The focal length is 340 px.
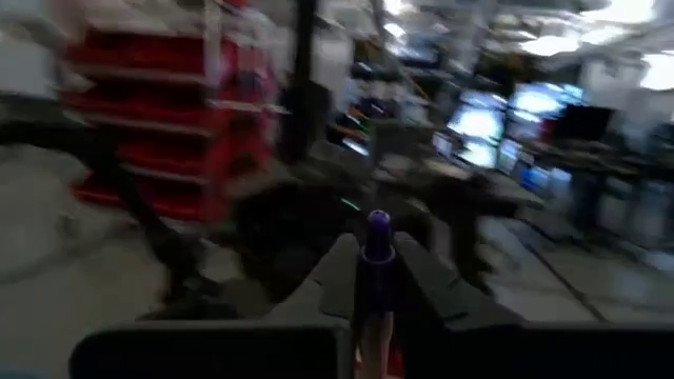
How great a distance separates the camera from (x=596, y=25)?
12.080 ft

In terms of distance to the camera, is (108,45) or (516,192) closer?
(516,192)

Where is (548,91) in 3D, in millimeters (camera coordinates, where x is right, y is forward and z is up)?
(2353, 3818, 1128)

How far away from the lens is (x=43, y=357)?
128.8 centimetres

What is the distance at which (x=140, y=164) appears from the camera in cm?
209.0

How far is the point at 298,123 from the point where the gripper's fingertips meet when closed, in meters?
0.482

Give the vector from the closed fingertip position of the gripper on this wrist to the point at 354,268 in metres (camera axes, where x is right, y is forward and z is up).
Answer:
(-0.007, -0.030, 0.000)

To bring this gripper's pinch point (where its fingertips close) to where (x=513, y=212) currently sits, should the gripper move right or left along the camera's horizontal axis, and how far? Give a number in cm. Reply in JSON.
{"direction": "right", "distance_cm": 46.9}

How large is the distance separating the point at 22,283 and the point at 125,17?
1.570 m

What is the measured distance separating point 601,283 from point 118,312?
10.776ft

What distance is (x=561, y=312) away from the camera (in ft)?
7.214

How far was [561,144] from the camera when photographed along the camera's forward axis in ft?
11.998

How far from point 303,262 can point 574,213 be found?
4397 mm

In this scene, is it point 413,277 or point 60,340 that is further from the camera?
point 60,340

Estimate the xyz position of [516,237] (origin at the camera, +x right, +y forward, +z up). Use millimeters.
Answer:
(1797, 3448, -468)

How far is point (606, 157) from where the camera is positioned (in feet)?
11.682

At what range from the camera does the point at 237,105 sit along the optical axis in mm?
2206

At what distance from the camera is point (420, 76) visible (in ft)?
12.946

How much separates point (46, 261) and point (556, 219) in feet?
14.836

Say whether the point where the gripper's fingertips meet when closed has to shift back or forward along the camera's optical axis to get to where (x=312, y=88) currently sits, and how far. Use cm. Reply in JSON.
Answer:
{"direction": "forward", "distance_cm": 46.3}

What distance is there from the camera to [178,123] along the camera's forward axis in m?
2.031

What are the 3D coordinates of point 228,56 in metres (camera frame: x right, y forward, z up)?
(-0.693, 2.123, 0.841)

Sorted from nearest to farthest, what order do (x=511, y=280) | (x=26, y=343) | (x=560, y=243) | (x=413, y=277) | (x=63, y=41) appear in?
(x=413, y=277) → (x=26, y=343) → (x=63, y=41) → (x=511, y=280) → (x=560, y=243)

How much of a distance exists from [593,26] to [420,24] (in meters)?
1.852

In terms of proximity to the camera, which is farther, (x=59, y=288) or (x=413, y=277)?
(x=59, y=288)

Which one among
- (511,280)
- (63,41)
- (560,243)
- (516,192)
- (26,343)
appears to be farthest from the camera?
(560,243)

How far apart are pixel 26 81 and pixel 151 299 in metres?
2.372
